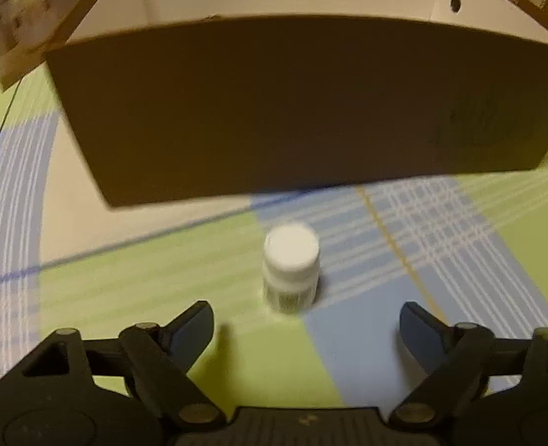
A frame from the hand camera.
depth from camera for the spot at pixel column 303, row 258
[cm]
Close to 15.7 cm.
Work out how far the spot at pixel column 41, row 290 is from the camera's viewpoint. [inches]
The depth is 7.5 in.
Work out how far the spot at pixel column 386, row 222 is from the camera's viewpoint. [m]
Maybe 0.224 m.
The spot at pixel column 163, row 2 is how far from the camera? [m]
0.330 m, roughly.
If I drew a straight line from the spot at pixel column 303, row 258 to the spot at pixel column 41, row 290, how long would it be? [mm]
The distance is about 161 mm.
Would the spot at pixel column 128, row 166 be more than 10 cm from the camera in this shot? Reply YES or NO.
YES
